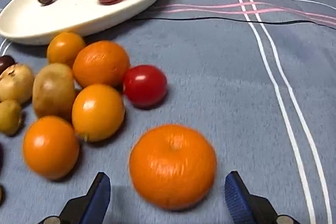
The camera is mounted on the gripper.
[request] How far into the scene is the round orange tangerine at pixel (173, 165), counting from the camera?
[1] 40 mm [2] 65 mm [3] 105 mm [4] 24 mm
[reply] 3
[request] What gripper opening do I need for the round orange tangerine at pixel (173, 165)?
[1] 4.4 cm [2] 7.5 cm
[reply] 1
